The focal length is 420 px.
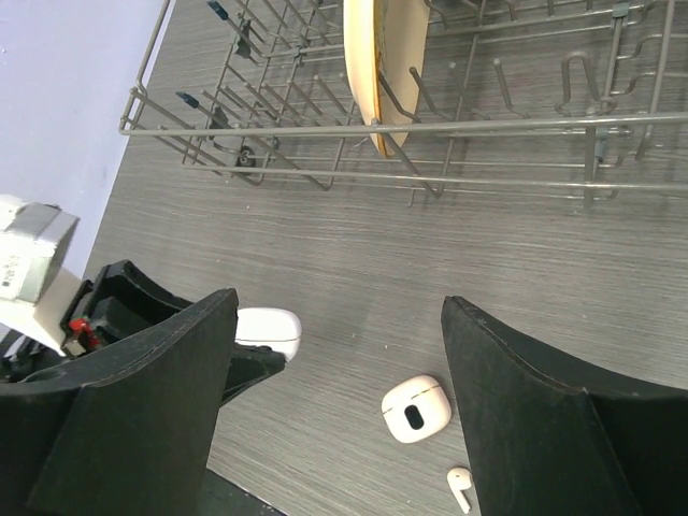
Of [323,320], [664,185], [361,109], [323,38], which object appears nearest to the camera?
[361,109]

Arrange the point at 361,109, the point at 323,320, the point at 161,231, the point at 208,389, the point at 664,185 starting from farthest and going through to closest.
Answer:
the point at 161,231 → the point at 323,320 → the point at 664,185 → the point at 361,109 → the point at 208,389

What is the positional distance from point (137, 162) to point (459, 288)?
51.6 cm

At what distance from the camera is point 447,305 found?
145 mm

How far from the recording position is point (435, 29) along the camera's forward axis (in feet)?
1.396

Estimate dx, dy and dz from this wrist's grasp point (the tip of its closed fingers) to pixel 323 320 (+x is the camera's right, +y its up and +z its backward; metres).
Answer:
(-0.019, -0.044, -0.262)

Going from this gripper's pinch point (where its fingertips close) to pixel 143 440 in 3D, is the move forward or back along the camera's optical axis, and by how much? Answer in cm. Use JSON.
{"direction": "back", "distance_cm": 6.7}

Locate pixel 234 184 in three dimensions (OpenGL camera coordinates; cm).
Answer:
(-13.5, 8.9, -51.4)

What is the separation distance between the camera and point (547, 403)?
73 millimetres

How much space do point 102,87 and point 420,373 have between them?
67.0cm

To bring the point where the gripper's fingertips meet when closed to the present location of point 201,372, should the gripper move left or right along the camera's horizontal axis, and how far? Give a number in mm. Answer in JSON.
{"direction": "left", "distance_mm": 37}

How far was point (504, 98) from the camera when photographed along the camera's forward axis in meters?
0.367

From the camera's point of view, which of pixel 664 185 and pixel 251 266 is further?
pixel 251 266

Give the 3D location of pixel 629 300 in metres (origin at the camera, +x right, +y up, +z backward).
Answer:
(0.202, -0.031, -0.297)

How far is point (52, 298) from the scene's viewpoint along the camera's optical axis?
0.227 m

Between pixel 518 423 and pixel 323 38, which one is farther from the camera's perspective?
pixel 323 38

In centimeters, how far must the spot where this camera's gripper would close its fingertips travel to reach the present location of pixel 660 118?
15.3

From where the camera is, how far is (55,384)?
0.067 metres

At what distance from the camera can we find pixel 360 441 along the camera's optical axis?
0.365 m

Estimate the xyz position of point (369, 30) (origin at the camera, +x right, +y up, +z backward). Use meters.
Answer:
(0.012, 0.117, -0.216)

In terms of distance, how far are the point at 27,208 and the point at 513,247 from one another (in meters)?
0.329

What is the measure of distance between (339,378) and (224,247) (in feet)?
0.704

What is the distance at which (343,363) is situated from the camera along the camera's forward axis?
1.279 feet

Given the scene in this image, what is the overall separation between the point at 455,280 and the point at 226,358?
10.16 inches

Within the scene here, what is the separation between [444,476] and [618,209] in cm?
24.5

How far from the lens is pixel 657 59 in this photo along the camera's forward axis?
12.68 inches

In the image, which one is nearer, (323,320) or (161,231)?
(323,320)
